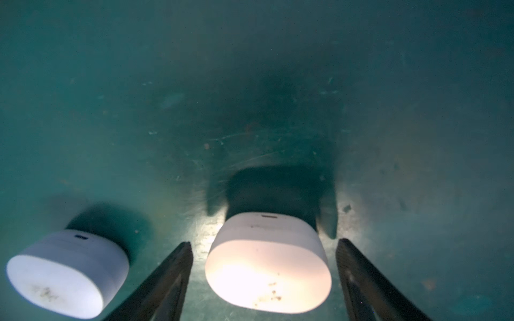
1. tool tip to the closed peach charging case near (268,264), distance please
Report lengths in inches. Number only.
0.5
